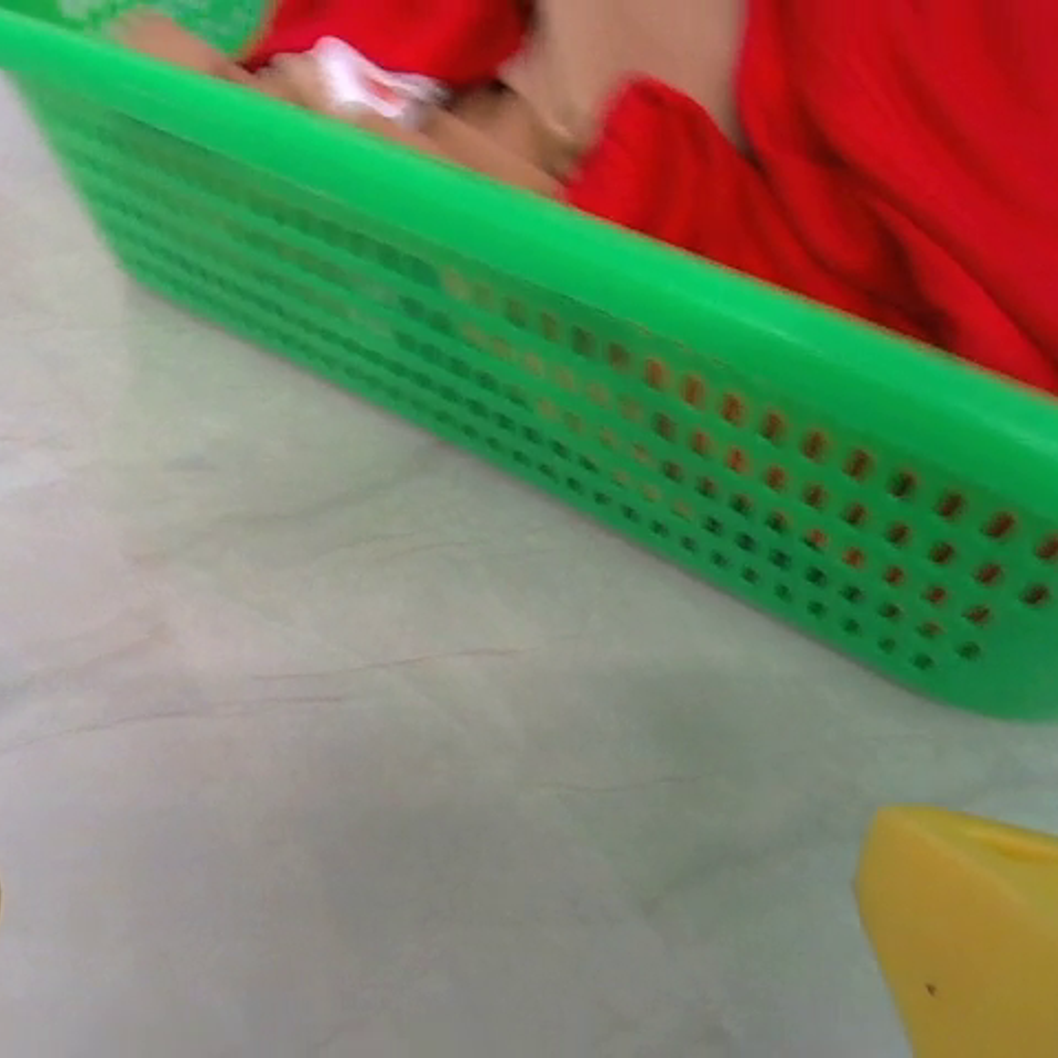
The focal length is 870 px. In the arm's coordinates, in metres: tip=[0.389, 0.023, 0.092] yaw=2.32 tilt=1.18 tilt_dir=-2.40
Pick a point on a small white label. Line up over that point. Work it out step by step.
Small white label: pixel (366, 84)
Going straight down, the gripper lands at: (416, 1020)
Offset right in the picture ~ -0.010 m
Offset up in the picture ~ 0.161 m
Picture right, in the arm's axes = (cos(yaw), sin(yaw)) = (cos(2.32), sin(2.32)) = (-0.681, 0.732)
Picture up, in the arm's axes = (-sin(yaw), cos(yaw)) = (-0.732, -0.681)
Move = offset right * picture right + offset up * picture up = -0.010 * (-0.681, 0.732) + 0.161 * (-0.732, -0.681) = (-0.111, -0.117) m
Target = tip + move = (0.389, 0.023) + (-0.111, -0.117) = (0.278, -0.094) m
Length of the move = sqrt((-0.111)**2 + (-0.117)**2) = 0.161 m
Lined up to begin with (within 0.02 m)? 0.161 >= 0.02, so no
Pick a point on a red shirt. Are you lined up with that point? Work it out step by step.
Red shirt: pixel (915, 157)
Going straight down, the gripper lands at: (416, 1020)
Offset right in the picture ~ 0.089 m
Offset up in the picture ~ 0.115 m
Picture right, in the arm's axes = (cos(yaw), sin(yaw)) = (cos(2.32), sin(2.32)) = (-0.681, 0.732)
Picture up, in the arm's axes = (-sin(yaw), cos(yaw)) = (-0.732, -0.681)
Move = offset right * picture right + offset up * picture up = 0.089 * (-0.681, 0.732) + 0.115 * (-0.732, -0.681) = (-0.145, -0.013) m
Target = tip + move = (0.389, 0.023) + (-0.145, -0.013) = (0.244, 0.010) m
Length of the move = sqrt((-0.145)**2 + (-0.013)**2) = 0.146 m
Lined up (within 0.02 m)? 0.146 >= 0.02, so no
